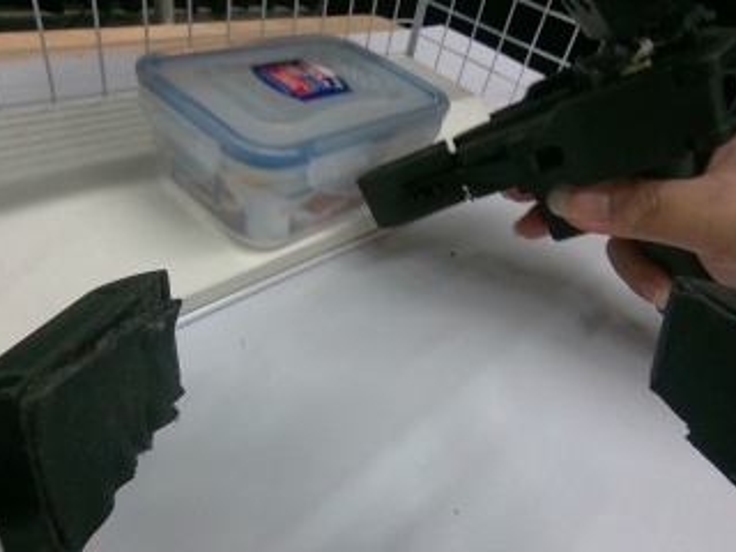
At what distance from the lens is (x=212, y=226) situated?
0.696 feet

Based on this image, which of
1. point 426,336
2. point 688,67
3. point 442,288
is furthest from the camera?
point 442,288

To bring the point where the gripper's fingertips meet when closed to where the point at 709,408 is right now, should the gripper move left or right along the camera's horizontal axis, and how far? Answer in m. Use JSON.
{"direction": "right", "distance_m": 0.044}

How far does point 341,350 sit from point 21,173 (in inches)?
6.13

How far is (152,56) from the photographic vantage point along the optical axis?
20.8 cm

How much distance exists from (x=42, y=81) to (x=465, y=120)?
25.6 cm

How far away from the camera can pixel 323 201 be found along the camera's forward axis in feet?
0.682

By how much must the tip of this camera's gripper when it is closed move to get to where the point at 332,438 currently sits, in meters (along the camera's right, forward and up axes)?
(-0.022, 0.056, -0.049)

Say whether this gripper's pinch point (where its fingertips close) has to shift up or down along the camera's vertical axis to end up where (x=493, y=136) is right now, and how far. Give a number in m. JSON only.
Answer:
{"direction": "up", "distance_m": 0.056}

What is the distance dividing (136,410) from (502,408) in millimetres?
150

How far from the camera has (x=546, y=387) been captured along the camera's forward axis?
0.677ft

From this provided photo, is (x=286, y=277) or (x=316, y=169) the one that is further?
(x=286, y=277)

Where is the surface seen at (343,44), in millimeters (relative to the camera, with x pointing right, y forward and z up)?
(-13, 259, 121)

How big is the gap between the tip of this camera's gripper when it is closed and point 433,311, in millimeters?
115

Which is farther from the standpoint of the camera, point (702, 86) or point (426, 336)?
point (426, 336)

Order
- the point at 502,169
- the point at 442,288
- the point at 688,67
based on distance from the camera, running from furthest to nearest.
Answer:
the point at 442,288
the point at 502,169
the point at 688,67

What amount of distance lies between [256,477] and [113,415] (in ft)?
0.304

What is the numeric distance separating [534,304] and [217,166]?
16.0 cm

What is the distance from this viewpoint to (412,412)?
7.21 inches

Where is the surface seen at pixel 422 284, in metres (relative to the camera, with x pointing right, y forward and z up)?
(0.026, 0.237, -0.004)

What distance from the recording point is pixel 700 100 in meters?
0.147

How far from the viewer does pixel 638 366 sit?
0.228 meters

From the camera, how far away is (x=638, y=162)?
0.524 feet

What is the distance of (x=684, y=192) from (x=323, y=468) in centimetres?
15.2

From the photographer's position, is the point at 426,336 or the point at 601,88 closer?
the point at 601,88

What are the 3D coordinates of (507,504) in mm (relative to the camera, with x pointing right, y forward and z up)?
(46, 165, -76)

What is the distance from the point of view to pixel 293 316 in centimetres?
20.4
